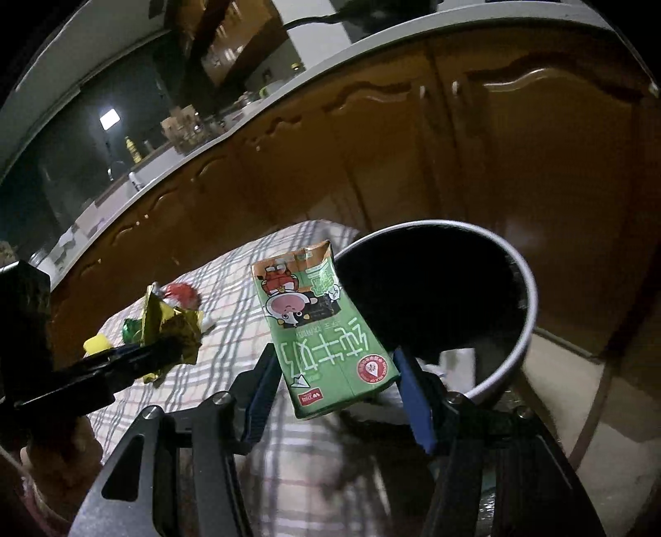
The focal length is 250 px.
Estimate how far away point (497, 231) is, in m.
0.466
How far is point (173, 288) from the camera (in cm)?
35.3
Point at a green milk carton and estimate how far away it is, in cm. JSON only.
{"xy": [326, 334], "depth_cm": 11.0}
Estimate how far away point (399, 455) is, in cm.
13.5
